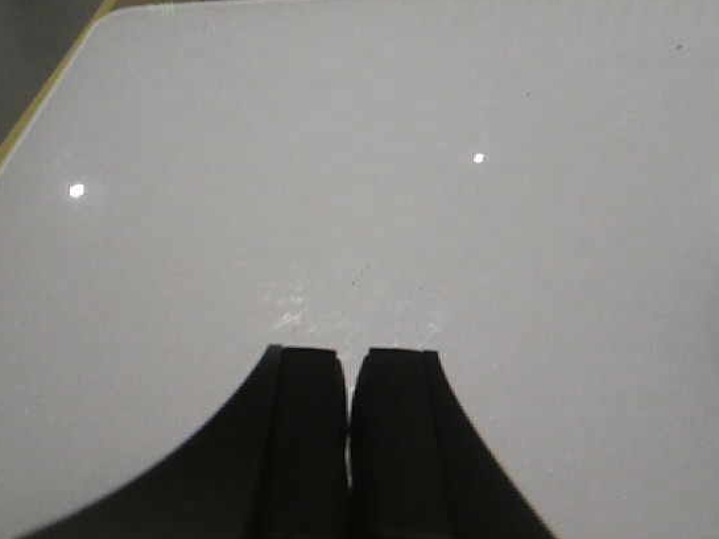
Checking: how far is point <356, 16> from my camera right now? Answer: 73.1cm
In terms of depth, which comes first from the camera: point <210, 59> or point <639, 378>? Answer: Point <639, 378>
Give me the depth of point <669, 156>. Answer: 51.3cm
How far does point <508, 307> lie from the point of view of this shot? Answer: 41.7cm
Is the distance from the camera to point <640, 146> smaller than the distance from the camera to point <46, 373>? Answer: Nope
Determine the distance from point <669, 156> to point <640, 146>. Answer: 2.3cm
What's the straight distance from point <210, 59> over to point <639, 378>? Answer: 53.2cm
